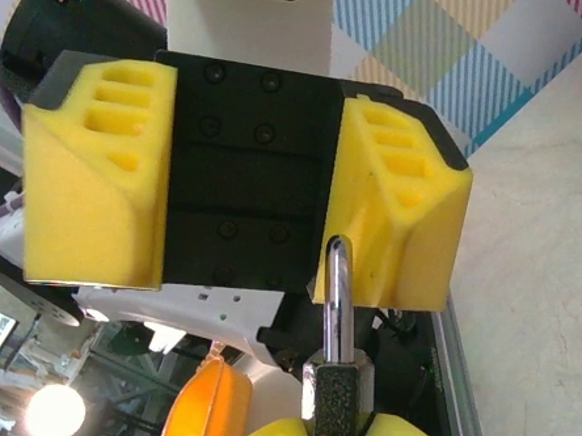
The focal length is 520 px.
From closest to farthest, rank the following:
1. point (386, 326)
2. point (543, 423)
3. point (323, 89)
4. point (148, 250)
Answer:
point (148, 250)
point (323, 89)
point (543, 423)
point (386, 326)

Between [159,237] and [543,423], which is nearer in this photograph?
[159,237]

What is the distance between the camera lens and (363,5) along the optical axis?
574mm

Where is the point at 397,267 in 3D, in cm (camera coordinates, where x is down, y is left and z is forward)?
(0.9, -1.9, 8.8)

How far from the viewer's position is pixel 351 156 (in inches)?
4.76

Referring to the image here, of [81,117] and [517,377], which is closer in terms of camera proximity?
[81,117]

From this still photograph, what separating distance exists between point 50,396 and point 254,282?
1.268 m

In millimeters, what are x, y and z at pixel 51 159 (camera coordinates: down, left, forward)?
(-10, 40, 90)

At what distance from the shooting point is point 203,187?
0.509 feet

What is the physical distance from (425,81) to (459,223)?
0.548 meters

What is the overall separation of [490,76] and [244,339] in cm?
42.8

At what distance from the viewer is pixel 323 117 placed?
0.154 m

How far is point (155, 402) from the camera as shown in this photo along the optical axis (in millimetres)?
3270

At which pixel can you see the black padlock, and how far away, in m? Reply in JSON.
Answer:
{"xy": [333, 392], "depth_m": 0.078}

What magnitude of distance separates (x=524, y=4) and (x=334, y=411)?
597 millimetres

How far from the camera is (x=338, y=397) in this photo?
7.8 centimetres

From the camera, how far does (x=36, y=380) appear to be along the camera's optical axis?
125.36 inches

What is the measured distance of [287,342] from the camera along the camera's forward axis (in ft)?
1.249
